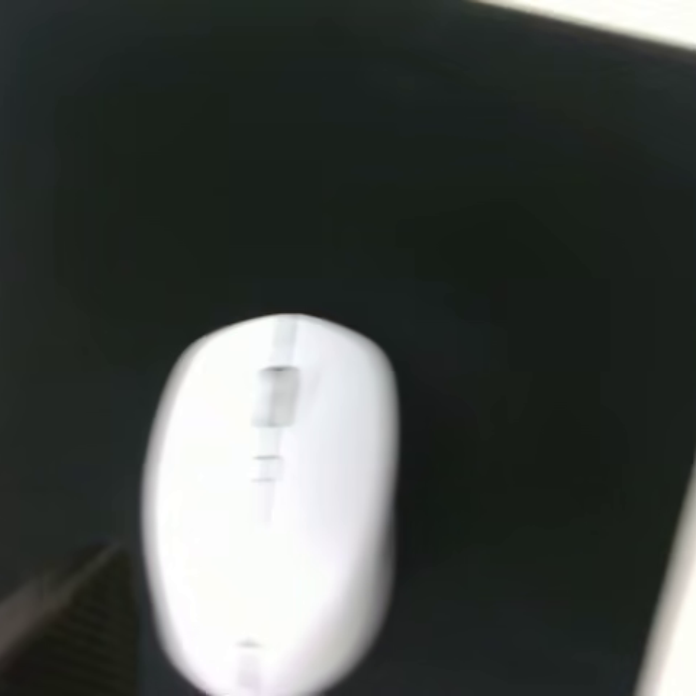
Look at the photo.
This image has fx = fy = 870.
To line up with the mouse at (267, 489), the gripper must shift left.
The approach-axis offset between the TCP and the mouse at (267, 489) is 9.5 cm.
